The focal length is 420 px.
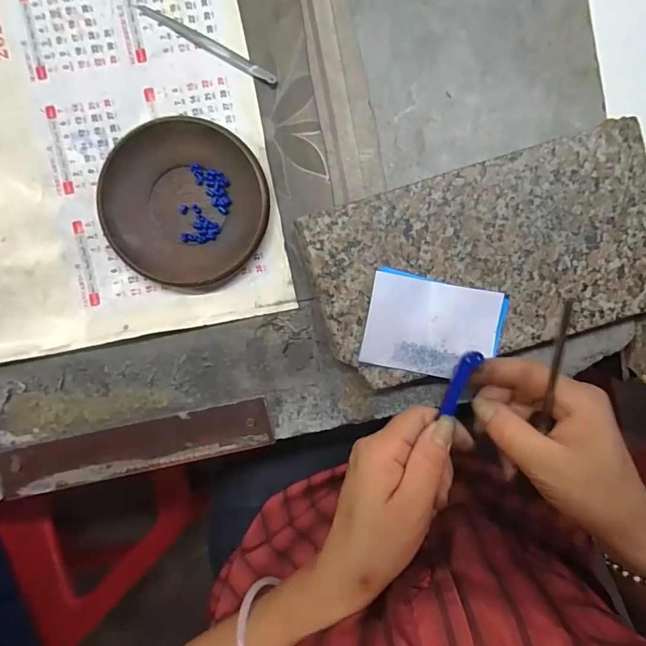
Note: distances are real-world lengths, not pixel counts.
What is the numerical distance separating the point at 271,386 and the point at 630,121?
0.32 meters

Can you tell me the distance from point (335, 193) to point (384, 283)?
0.08 metres

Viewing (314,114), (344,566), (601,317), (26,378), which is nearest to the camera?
(344,566)

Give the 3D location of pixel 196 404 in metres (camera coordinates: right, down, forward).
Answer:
(-0.093, 0.061, 0.336)

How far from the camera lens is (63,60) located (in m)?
0.32

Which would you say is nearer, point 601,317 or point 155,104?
point 601,317

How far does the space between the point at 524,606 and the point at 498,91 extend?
329mm

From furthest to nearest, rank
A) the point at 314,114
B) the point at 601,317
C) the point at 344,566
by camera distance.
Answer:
the point at 314,114
the point at 601,317
the point at 344,566

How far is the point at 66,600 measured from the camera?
2.103 ft

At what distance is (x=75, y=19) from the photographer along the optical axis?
31.5 centimetres

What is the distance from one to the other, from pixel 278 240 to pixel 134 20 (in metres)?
0.18

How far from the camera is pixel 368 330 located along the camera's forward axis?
11.07 inches

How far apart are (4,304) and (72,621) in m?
0.53

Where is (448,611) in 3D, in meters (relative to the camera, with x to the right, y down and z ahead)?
(0.068, 0.152, 0.221)

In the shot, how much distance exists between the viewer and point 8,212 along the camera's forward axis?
334mm

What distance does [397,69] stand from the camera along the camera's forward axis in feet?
0.98

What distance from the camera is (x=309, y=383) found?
32.7 centimetres

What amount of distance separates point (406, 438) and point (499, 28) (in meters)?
0.30

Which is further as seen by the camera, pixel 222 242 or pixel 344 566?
pixel 222 242

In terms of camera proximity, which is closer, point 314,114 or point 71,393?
point 314,114

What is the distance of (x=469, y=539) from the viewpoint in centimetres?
26.9

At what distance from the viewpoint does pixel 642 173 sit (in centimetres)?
26.8

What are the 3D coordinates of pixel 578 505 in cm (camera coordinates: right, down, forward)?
(14.5, 10.2, 22.6)
